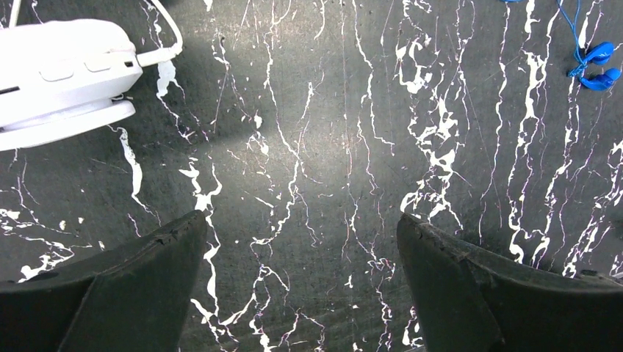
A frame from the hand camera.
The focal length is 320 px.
I need to know whether the ear cup at 598,56 is less than 50 cm from the hand's fingertips.
1: Yes
2: No
1: Yes
